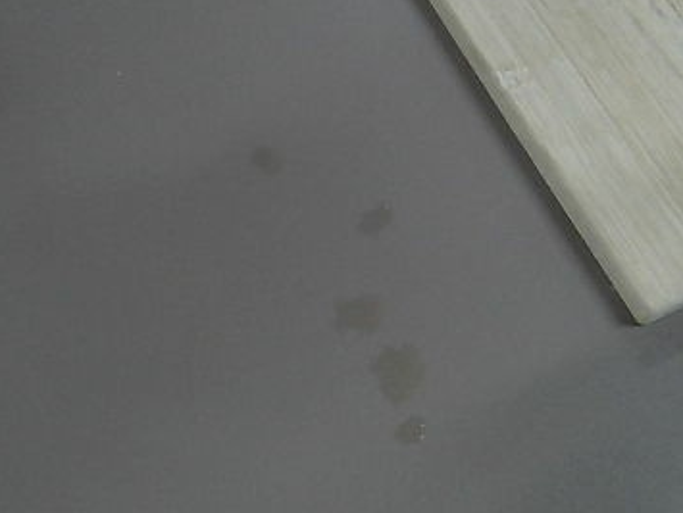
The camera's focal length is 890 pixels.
In this image, is point (151,187) over 0.2 metres away from the camera?
=> Yes
Taking depth into account, what's the distance between point (281,390) and point (381,387)? A rough figure will do.
=> About 0.05 metres
For the log: distance between point (133,412) and point (151,187)? A rough figure will do.
=> About 0.12 metres
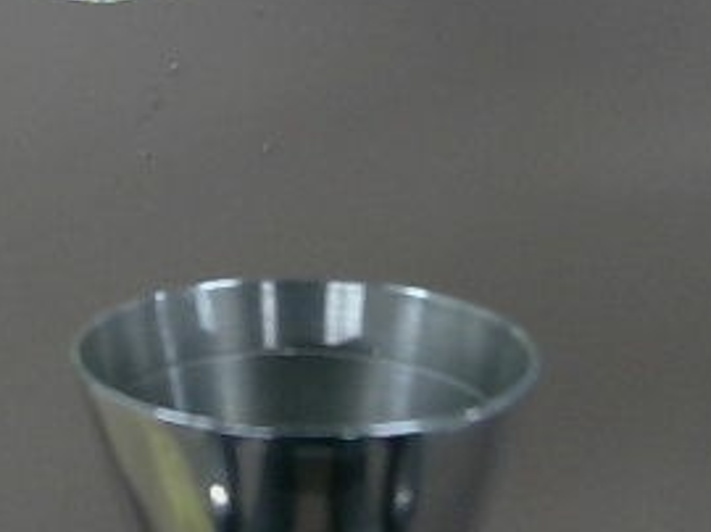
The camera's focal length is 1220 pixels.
In this image, is point (601,198) over 0.3 metres away from the camera?
=> Yes
Taking depth into account, what's the distance between point (433,283) and point (40,375)? A rough figure will do.
=> About 0.14 metres
For the log: distance between point (140,388) and point (496,127)? A rough figure will do.
=> About 0.40 metres
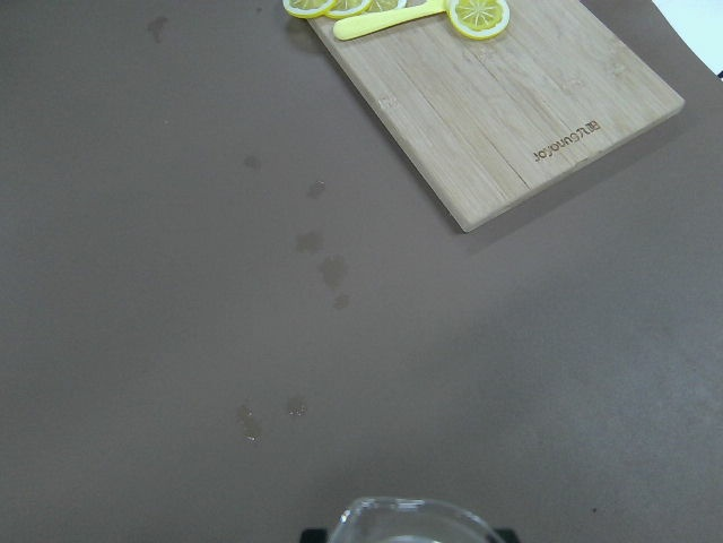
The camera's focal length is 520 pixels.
In this image, is point (430,25) over 0.3 metres away from the camera?
=> Yes
Taking depth into account, what's the distance between point (416,88) and point (278,396)? A rough figure will do.
=> About 0.30 metres
For the log: distance between point (99,241) and point (430,25)? A rough figure will do.
=> About 0.37 metres
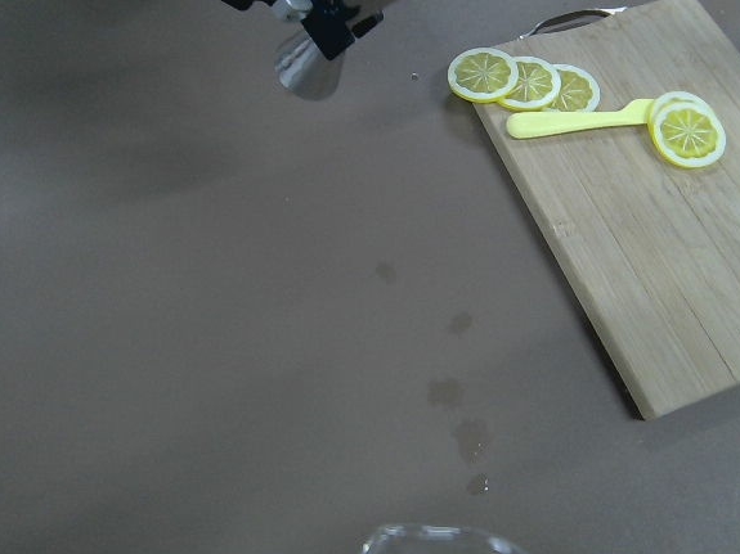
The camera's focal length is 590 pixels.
In this image, is point (462,179) over 0.3 metres away from the camera?
=> Yes
Taking depth into account, what's the distance between point (194,230) and point (614,423)? A rough figure will do.
=> About 0.33 metres
For the log: distance between point (461,48) and point (593,73)? A rough figure will do.
=> About 0.12 metres
